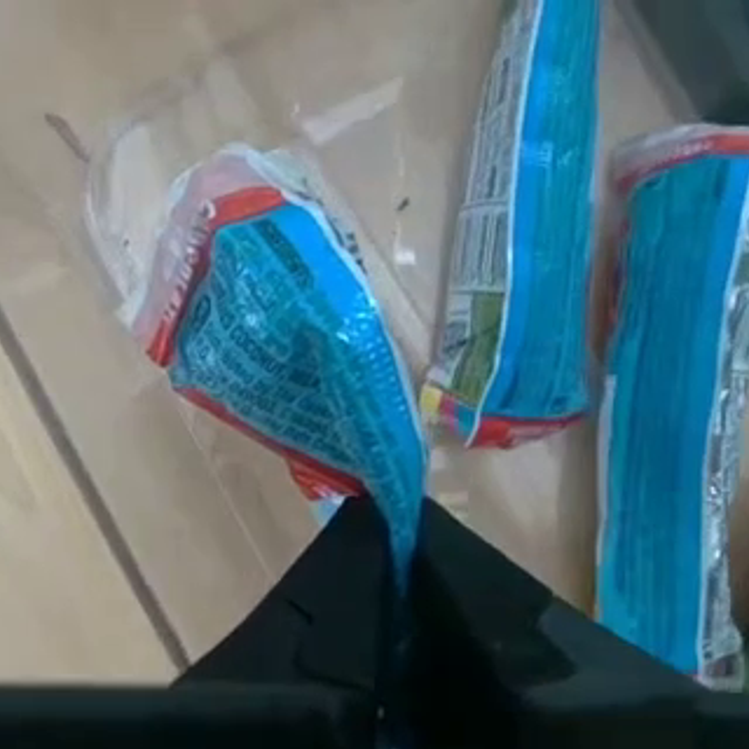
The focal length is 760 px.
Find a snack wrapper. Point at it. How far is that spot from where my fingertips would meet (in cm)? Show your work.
Where the fingertips would meet: at (387, 547), depth ≈ 10.9 cm
Snack wrapper: at (509, 375), depth ≈ 16.8 cm
Forward = object depth - fingertip depth = 16.8 - 10.9 = 5.9 cm
Right of the fingertips ≈ 3.3 cm
Down from the fingertips ≈ -2.8 cm
Straight-line distance = sqrt(forward^2 + right^2 + down^2) = sqrt(5.9^2 + 3.3^2 + (-2.8)^2) = 7.3 cm
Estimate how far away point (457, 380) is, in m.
0.176
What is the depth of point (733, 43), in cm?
18.4
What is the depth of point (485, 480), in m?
0.186
